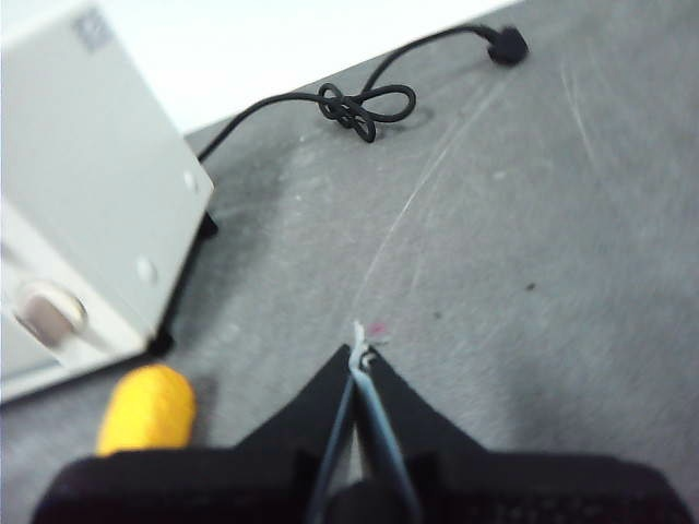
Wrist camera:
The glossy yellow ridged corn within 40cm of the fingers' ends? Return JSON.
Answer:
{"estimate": true}
